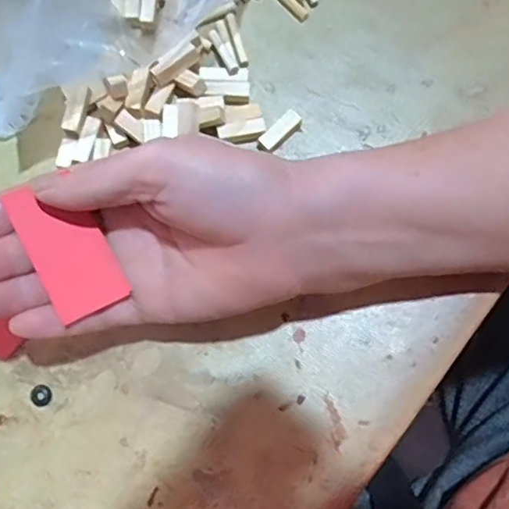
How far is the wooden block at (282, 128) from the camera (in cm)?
30.1
